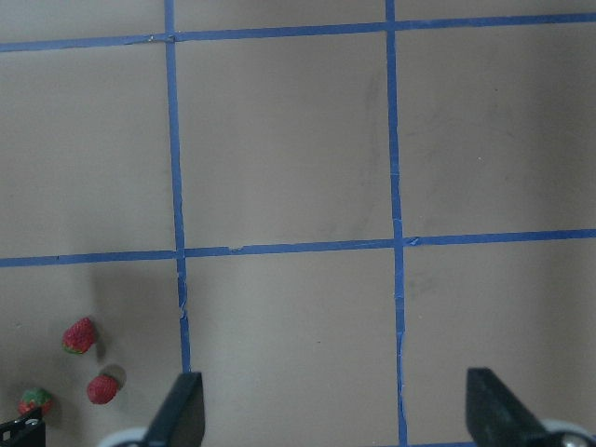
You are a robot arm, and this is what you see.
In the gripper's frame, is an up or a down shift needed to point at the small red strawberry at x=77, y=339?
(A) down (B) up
(A)
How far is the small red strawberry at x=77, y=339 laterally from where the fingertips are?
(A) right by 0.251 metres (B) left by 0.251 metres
(B)
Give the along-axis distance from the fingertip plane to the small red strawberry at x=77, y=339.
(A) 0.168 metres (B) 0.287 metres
(B)
